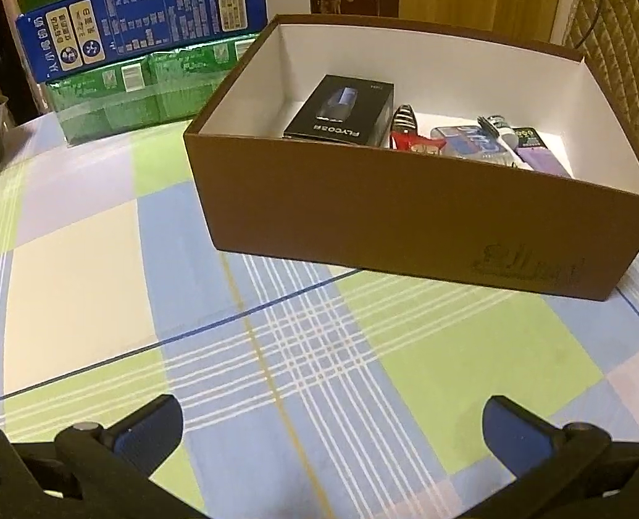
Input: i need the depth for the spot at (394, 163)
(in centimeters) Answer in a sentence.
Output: The spot at (394, 163) appears at a camera distance of 27.8 centimetres.
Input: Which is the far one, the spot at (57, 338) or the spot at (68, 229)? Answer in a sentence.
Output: Checking the spot at (57, 338) against the spot at (68, 229), the farther from the camera turns out to be the spot at (68, 229).
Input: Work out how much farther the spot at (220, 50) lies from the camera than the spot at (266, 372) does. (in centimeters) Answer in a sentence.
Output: The depth gap between the spot at (266, 372) and the farther spot at (220, 50) is 15.0 centimetres.
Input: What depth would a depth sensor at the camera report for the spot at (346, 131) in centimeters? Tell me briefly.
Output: The spot at (346, 131) is at a depth of 41.1 centimetres.
